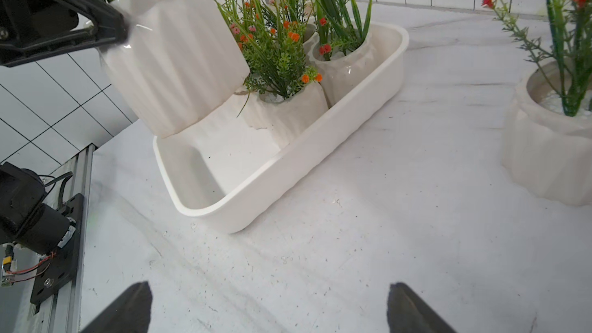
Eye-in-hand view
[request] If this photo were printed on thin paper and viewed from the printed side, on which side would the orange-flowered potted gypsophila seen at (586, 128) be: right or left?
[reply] right
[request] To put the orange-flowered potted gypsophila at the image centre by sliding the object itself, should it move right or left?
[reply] left
